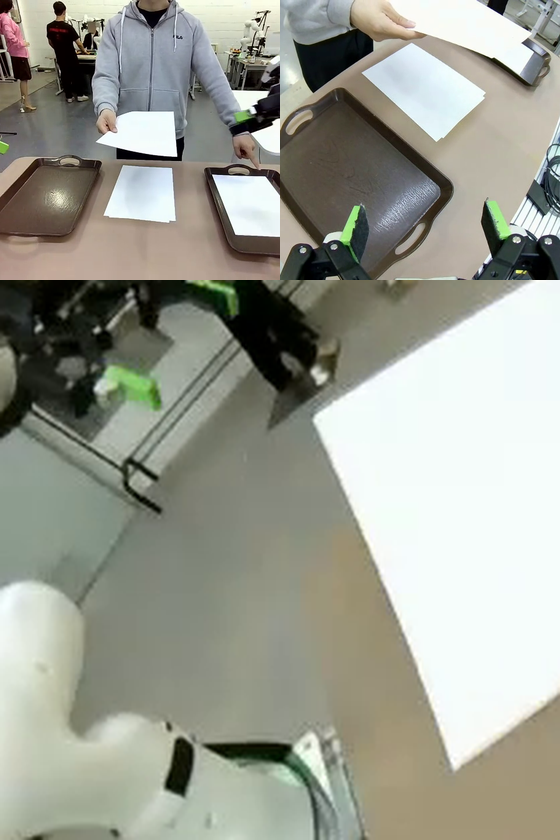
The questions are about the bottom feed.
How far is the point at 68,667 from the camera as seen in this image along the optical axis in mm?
859

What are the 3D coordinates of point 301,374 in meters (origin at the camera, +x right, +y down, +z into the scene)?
(0.079, -0.756, 3.910)

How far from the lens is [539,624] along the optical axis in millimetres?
291

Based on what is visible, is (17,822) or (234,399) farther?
(234,399)

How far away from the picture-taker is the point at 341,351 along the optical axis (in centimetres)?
382.1

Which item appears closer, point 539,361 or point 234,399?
point 539,361

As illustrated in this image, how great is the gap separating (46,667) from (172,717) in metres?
2.393

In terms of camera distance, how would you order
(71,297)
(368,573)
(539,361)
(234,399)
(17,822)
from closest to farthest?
(539,361) < (71,297) < (17,822) < (368,573) < (234,399)

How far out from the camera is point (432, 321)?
330.4 cm

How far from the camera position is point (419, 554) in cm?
34.4

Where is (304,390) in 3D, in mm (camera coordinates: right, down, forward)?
(90, -685, 3887)

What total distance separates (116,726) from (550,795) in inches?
17.33

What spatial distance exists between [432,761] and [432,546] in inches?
14.77

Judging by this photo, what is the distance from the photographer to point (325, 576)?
957 mm

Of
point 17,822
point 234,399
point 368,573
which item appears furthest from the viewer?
point 234,399

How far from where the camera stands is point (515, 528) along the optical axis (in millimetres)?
321

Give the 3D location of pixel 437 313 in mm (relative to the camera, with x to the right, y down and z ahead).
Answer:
(539, -877, 3314)

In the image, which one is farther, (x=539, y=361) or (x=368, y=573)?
(x=368, y=573)

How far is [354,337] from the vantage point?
376.3cm

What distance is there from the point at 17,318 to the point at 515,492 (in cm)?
43.2

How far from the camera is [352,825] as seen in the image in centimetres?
93.2

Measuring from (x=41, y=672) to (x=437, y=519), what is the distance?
561 millimetres

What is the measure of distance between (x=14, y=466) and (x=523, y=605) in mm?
4449
